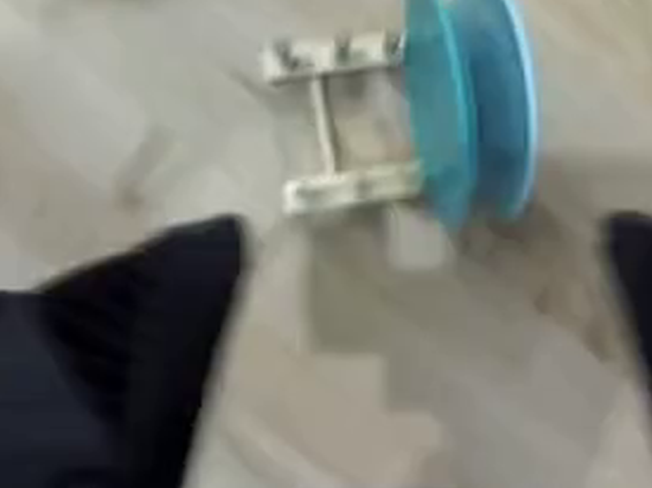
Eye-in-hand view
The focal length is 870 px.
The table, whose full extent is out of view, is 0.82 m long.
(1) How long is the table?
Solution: The table is 0.82 m long.
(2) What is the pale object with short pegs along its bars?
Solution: A dish rack
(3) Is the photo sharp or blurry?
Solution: Blurry
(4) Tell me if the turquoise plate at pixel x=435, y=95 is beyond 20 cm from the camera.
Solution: Yes
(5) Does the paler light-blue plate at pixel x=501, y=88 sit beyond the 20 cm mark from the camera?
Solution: Yes
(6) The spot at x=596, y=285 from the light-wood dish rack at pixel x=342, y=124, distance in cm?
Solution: 15.8
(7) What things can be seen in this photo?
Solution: Plates, a pale rack, dark gripper fingers
